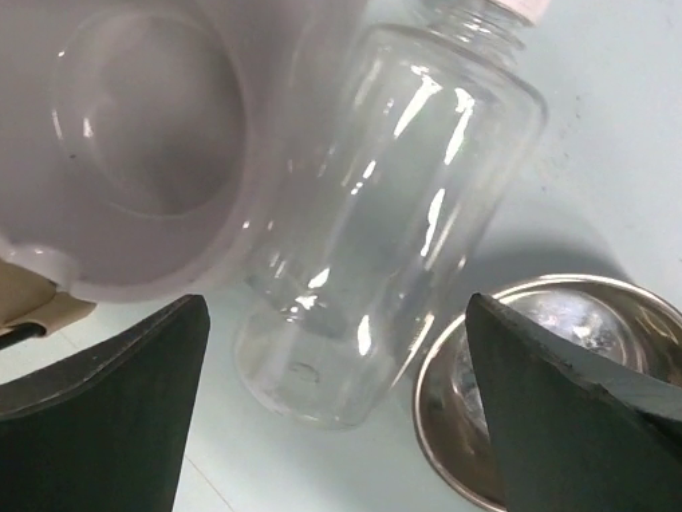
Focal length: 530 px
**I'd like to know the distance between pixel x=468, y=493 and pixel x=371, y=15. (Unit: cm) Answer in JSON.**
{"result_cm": 20.7}

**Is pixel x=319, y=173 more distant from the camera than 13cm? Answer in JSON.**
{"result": true}

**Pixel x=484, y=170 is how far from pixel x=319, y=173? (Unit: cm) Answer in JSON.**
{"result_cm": 7.0}

